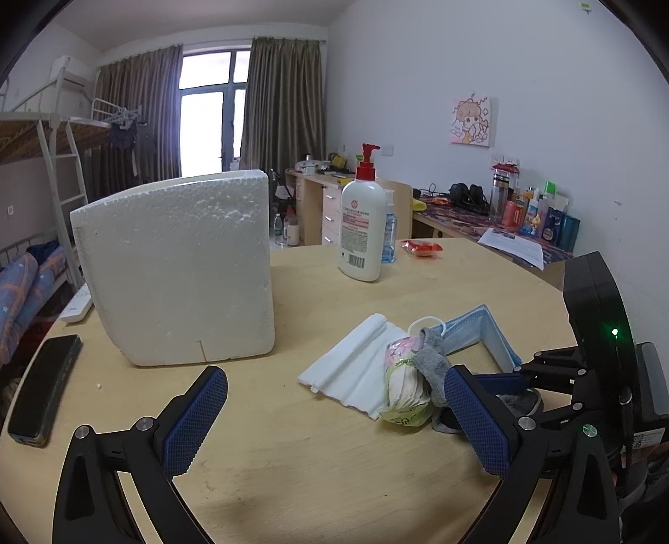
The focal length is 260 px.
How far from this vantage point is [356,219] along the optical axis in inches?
14.26

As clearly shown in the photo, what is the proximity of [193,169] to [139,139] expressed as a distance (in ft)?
3.159

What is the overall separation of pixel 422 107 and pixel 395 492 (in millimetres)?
2007

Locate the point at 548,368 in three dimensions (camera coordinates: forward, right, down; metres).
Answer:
(0.145, 0.170, 0.072)

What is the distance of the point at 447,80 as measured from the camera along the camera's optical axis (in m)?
1.236

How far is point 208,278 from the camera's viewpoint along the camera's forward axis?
0.618 feet

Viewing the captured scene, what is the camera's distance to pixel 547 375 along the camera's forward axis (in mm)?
140

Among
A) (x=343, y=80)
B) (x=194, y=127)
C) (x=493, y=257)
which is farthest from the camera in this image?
(x=194, y=127)

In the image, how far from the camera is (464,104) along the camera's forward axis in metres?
1.174

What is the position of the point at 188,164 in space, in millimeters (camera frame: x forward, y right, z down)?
(3009, -1991, -1514)

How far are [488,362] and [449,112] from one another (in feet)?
5.343

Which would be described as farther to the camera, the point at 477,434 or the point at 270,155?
the point at 270,155

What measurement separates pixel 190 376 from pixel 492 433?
0.236 m

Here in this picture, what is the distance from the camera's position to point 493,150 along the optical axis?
3.588 feet

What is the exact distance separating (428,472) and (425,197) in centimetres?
136.6

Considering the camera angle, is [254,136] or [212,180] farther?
[254,136]

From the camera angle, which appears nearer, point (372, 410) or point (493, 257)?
point (372, 410)

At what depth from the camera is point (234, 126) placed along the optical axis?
3036 mm

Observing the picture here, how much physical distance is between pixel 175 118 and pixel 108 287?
12.086 feet

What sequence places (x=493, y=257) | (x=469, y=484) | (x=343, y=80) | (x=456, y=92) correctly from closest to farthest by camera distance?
(x=469, y=484)
(x=493, y=257)
(x=456, y=92)
(x=343, y=80)

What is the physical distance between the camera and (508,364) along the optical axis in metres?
0.204

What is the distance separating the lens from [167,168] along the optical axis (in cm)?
277.1

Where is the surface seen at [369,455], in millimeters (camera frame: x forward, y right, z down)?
(149, 25, 127)
